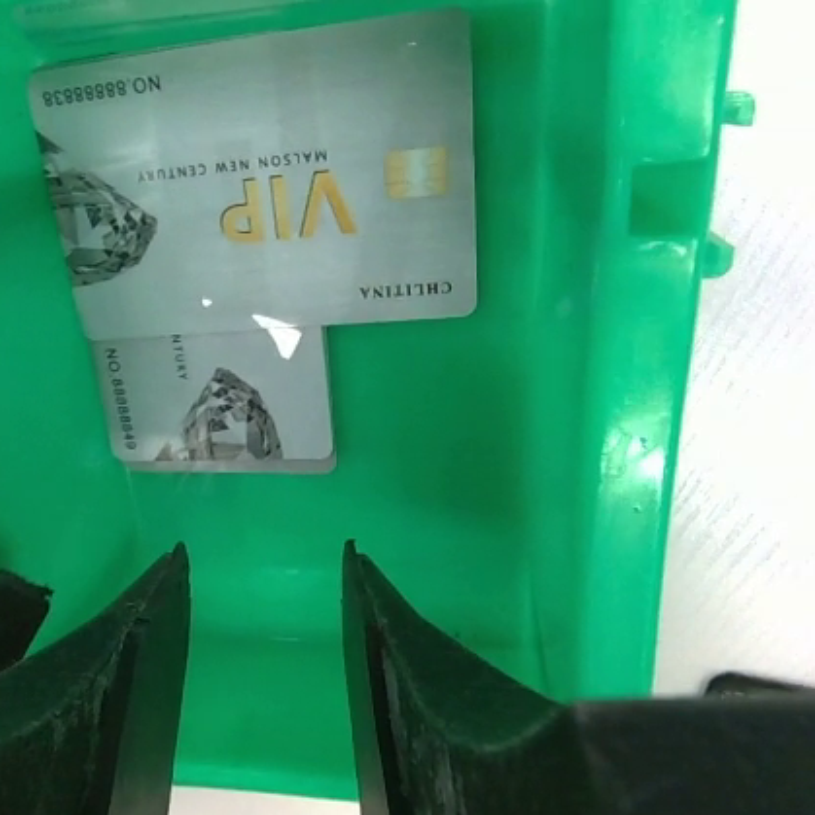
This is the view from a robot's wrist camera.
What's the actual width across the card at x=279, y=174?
53 millimeters
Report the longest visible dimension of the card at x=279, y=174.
89 millimeters
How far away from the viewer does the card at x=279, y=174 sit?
154 millimeters
